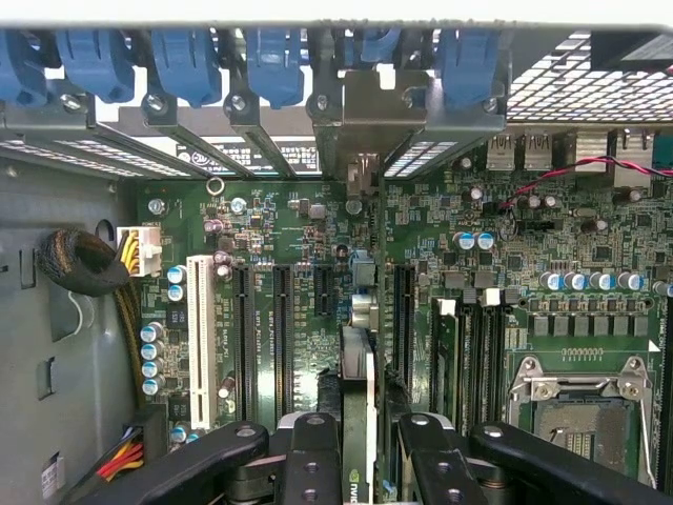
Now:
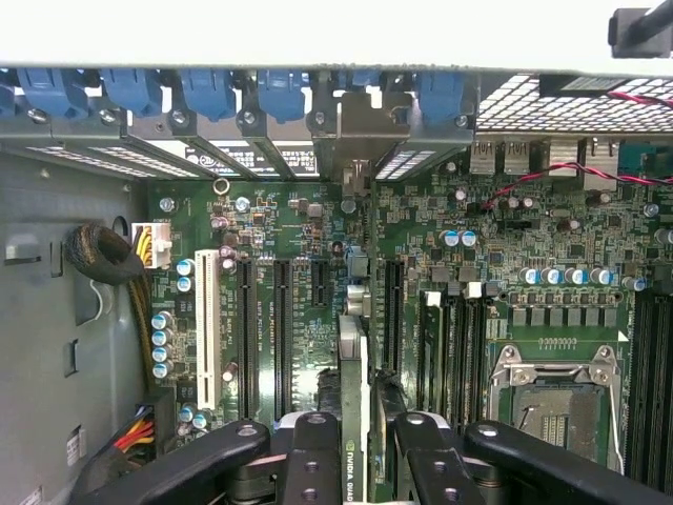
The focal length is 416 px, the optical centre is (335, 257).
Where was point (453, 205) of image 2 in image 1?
[468, 205]
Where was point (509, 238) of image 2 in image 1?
[529, 240]
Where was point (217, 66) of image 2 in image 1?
[190, 25]
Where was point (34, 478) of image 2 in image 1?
out of view
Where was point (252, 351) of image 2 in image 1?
[251, 365]
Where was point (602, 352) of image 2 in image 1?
[631, 364]
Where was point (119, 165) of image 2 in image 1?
[98, 163]
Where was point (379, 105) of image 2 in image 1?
[391, 86]
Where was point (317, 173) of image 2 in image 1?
[319, 170]
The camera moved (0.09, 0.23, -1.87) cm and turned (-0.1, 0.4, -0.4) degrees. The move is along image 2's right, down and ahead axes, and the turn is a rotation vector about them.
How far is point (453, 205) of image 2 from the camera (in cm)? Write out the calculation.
In image 1: (468, 205)
Lens distortion: small
Without the rotation = (468, 205) rotated by (0.1, -0.4, 0.4) degrees = (465, 205)
Shift in x = 465 − 453 = 12 px
Pixels from centre = 465 − 335 = 130 px
Depth = (focal length × move right − pixels from centre × move ahead) / shift = (416 × 0.09 − 130 × (-1.87)) / 12 = (37.44 − (-243.1)) / 12 = 280.54 / 12 = 23.4 cm
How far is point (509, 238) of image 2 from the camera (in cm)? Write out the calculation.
In image 1: (529, 240)
Lens distortion: small
Without the rotation = (529, 240) rotated by (0.1, -0.4, 0.4) degrees = (526, 241)
Shift in x = 526 − 509 = 17 px
Pixels from centre = 526 − 335 = 191 px
Depth = (focal length × move right − pixels from centre × move ahead) / shift = (416 × 0.09 − 191 × (-1.87)) / 17 = (37.44 − (-357.17)) / 17 = 394.61 / 17 = 23.2 cm
